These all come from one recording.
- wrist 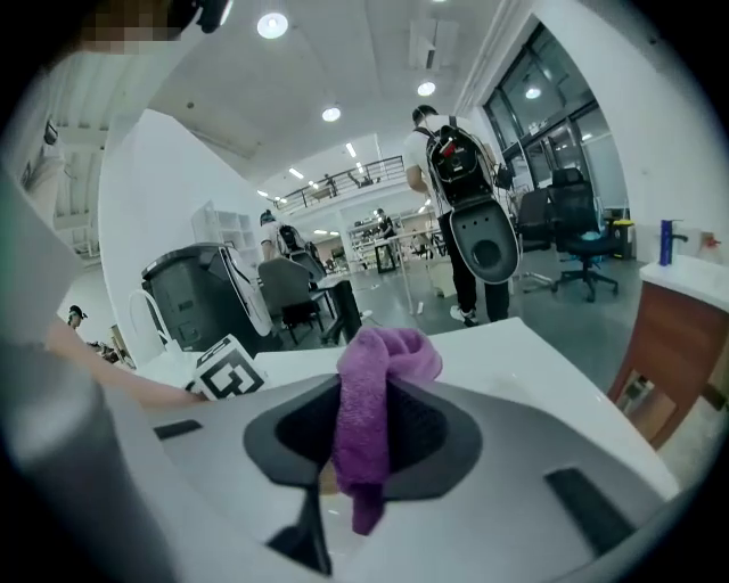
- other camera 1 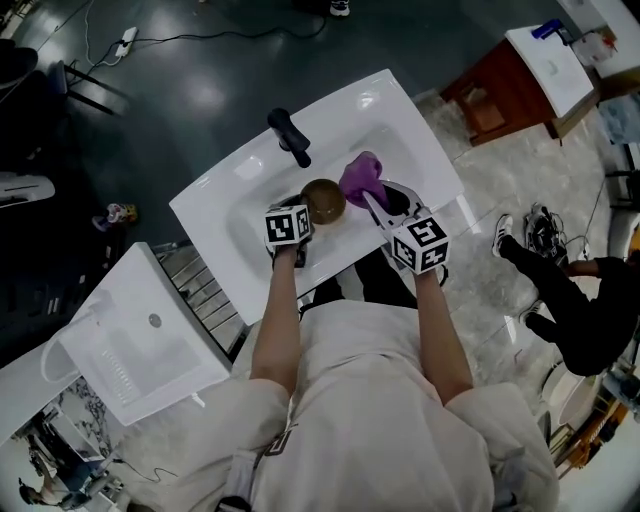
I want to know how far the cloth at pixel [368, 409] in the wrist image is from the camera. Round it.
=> ~0.08 m
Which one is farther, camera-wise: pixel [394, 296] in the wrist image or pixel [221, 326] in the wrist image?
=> pixel [394, 296] in the wrist image
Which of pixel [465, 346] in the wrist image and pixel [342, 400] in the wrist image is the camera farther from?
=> pixel [465, 346] in the wrist image
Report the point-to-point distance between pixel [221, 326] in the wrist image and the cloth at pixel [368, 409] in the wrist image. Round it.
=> ~1.12 m
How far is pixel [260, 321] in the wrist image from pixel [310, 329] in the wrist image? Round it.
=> ~0.61 m
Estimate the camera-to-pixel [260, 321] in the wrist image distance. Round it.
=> ~1.11 m
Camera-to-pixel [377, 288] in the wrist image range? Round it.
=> ~2.57 m
